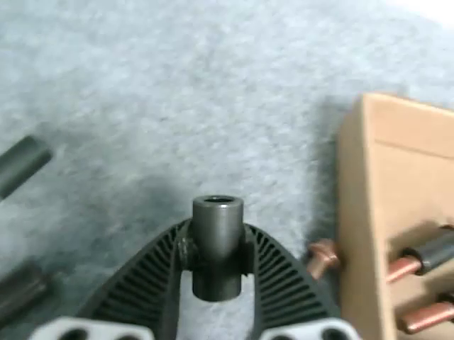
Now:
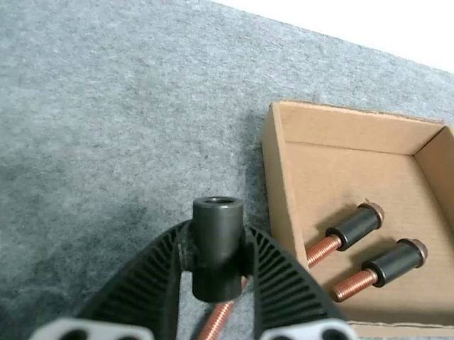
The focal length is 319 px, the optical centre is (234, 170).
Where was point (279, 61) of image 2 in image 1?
[365, 41]
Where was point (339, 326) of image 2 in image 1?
on the gripper
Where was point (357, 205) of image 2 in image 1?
[441, 225]
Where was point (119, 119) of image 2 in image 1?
[189, 91]
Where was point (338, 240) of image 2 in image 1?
[417, 263]
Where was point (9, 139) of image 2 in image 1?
[77, 100]
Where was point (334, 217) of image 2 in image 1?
[412, 235]
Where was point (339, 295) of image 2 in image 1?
[411, 327]
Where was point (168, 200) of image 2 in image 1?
[232, 190]
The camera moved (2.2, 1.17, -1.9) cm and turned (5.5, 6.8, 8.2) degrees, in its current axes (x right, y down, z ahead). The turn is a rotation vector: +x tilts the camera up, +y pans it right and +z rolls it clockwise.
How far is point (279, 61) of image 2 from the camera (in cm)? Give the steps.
In image 1: (365, 41)
Lens distortion: small
Corrected for the turn = (365, 41) rotated by (-5.5, -6.8, -8.2) degrees = (303, 66)
Parallax in x = 303 - 279 = 24 px
Pixels from centre = 303 - 234 = 69 px
Depth = (focal length * move right - pixels from centre * move ahead) / parallax = (319 * 2.2 - 69 * (-1.9)) / 24 = (701.8 - (-131.1)) / 24 = 832.9 / 24 = 34.7 cm
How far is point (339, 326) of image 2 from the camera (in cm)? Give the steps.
In image 1: it moves with the camera, so can't triangulate
Estimated depth ≈ 7.5 cm
